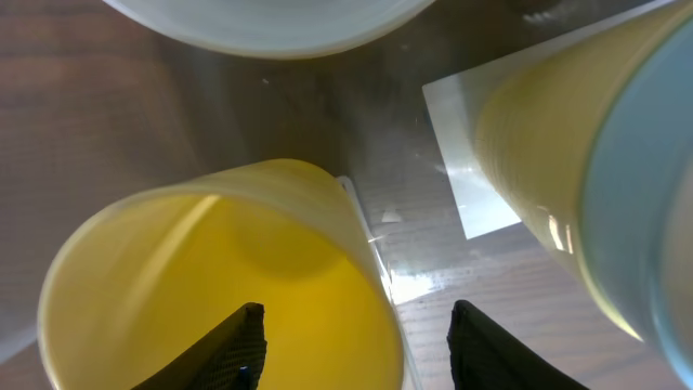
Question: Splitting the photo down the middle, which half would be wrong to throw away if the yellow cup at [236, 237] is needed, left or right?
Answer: left

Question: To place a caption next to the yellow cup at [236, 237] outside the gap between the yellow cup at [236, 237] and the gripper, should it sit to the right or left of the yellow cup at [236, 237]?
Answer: left

